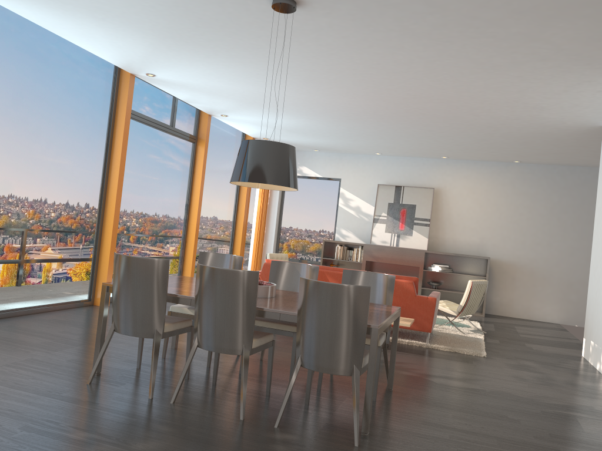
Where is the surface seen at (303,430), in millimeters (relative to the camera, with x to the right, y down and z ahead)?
(13, 1339, 3333)

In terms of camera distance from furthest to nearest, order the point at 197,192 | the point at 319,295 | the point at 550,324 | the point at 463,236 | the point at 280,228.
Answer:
the point at 280,228, the point at 463,236, the point at 550,324, the point at 197,192, the point at 319,295

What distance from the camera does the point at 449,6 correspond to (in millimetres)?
4098

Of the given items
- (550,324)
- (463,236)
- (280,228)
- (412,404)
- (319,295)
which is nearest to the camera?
(319,295)

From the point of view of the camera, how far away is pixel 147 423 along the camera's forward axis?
318cm

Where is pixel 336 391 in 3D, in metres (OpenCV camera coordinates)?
(0.29, 1.39, 4.25)

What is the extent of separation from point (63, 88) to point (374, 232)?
692 cm

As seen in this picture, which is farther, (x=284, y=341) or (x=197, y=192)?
(x=197, y=192)

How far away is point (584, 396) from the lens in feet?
16.1

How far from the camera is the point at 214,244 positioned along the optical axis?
33.4ft

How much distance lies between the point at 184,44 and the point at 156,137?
264 cm

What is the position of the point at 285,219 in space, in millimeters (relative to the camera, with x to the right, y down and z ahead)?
(-366, -24, 12253)

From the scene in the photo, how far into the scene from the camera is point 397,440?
10.9ft

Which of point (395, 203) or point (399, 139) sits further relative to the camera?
point (395, 203)

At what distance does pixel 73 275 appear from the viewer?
21.7ft

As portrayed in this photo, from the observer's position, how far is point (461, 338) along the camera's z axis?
7.21 m

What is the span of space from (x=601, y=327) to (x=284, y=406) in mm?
4694

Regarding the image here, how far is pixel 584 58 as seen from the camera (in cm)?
485

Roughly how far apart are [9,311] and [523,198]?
9277 mm

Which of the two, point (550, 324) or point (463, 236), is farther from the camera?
point (463, 236)

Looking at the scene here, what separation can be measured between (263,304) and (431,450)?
4.78 ft

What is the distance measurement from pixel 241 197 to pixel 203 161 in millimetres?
2008

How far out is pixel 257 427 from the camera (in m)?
3.29
